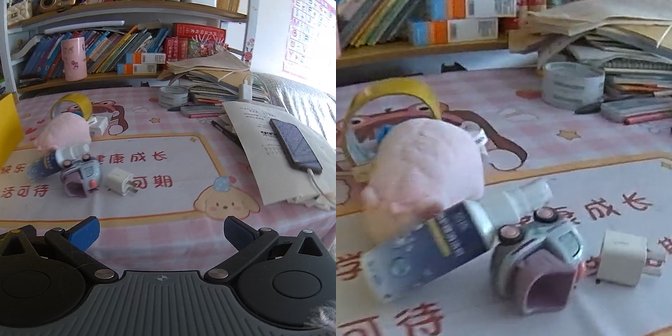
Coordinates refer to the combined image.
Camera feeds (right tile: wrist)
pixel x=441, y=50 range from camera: 69 cm
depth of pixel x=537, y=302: 24 cm
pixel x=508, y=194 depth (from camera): 25 cm
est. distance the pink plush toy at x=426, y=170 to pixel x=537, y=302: 11 cm
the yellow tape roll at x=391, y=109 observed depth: 53 cm
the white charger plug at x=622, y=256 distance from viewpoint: 26 cm
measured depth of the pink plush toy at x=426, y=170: 27 cm
